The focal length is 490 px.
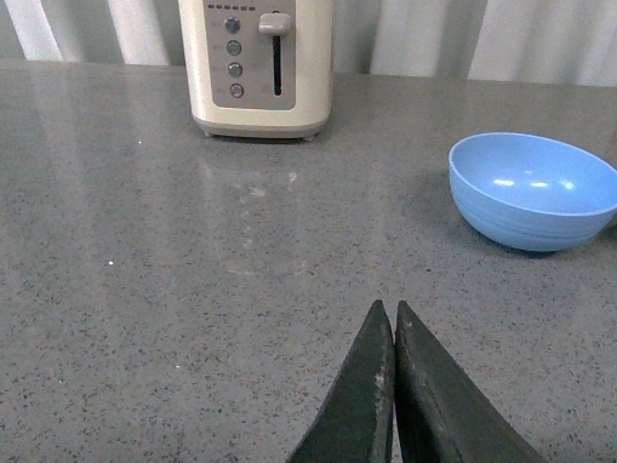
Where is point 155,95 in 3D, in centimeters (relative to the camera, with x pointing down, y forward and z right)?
(-18.3, 65.4, -20.4)

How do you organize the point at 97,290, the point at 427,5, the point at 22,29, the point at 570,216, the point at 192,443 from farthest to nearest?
the point at 22,29
the point at 427,5
the point at 97,290
the point at 570,216
the point at 192,443

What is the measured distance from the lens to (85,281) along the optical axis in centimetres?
33.7

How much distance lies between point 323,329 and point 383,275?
68 millimetres

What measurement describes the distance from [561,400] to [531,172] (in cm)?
22.5

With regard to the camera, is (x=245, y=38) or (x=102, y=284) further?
(x=245, y=38)

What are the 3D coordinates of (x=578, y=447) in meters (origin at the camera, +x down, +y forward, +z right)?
(0.108, 0.234, 0.135)

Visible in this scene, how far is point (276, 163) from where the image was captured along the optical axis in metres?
0.49

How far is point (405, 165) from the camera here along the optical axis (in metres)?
0.49

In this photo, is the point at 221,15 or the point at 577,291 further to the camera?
the point at 221,15

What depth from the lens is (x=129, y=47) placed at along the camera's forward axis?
2.446 ft

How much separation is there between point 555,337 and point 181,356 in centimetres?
22.8

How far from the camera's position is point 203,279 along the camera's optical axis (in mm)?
339

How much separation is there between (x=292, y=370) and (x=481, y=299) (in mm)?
138

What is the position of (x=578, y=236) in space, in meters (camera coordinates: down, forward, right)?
(0.004, 0.326, 0.189)

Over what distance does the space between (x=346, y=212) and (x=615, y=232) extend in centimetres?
22.7

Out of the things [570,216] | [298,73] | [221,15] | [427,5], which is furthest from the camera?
[427,5]

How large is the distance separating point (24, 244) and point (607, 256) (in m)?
0.45

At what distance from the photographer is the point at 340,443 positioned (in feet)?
0.21

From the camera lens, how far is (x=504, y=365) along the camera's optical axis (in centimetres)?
27.7

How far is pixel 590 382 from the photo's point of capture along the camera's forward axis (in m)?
0.27

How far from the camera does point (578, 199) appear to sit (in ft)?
1.26

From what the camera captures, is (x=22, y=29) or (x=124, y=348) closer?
(x=124, y=348)
